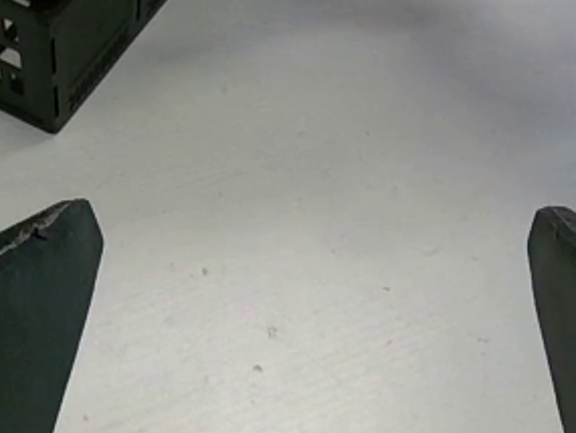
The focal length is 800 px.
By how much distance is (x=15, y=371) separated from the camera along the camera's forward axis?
0.121 meters

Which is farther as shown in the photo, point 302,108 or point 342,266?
point 302,108

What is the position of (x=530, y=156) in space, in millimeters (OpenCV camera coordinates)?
(151, -37, 485)

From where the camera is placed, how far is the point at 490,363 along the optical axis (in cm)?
41.1

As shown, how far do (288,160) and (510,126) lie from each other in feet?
0.491

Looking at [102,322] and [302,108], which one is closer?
[102,322]

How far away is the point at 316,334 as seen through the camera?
401mm

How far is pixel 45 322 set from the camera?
0.131 metres

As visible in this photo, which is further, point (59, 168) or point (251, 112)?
point (251, 112)

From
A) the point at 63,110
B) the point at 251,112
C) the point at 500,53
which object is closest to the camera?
the point at 63,110

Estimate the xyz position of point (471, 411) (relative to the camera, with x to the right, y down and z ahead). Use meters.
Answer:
(0.091, 0.095, 0.397)

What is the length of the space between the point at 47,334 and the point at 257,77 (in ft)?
1.171

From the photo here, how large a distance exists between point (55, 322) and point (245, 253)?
279 mm

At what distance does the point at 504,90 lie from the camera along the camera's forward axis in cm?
50.9

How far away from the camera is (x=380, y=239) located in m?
0.434

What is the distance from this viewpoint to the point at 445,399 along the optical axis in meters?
0.397

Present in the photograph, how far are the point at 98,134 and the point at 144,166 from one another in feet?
0.105

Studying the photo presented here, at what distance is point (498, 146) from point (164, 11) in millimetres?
223

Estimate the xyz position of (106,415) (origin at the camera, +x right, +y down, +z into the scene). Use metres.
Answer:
(-0.079, 0.086, 0.364)

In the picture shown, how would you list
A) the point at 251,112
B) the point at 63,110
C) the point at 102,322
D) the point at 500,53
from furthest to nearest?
the point at 500,53 > the point at 251,112 > the point at 63,110 > the point at 102,322

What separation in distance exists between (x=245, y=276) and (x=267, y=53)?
0.151 metres

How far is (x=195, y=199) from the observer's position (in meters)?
0.425

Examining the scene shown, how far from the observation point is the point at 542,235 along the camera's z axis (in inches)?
5.57
